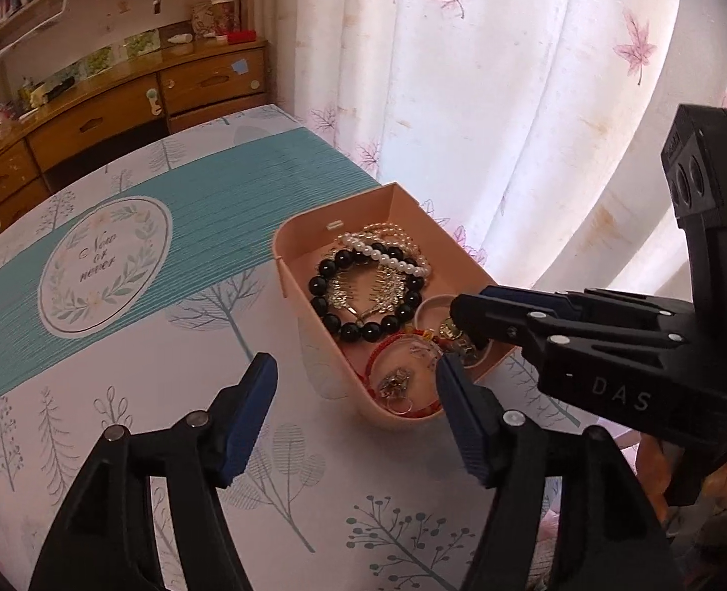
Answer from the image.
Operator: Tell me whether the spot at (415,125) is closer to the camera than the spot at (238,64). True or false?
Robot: true
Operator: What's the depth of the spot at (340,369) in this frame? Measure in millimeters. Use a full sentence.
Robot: The distance between the camera and the spot at (340,369) comes out to 205 mm.
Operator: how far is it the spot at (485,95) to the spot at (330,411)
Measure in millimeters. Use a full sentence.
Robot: The spot at (485,95) and the spot at (330,411) are 367 mm apart.
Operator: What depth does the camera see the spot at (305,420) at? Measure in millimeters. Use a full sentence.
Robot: The spot at (305,420) sits 193 mm from the camera.
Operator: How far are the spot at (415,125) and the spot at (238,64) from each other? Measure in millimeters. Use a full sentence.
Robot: The distance from the spot at (415,125) to the spot at (238,64) is 711 mm.
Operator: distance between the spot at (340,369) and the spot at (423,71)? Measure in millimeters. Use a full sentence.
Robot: In the real scene, the spot at (340,369) and the spot at (423,71) are separated by 355 mm, point to point.
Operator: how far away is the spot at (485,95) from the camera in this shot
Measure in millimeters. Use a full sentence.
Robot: In camera coordinates, the spot at (485,95) has a depth of 288 mm.
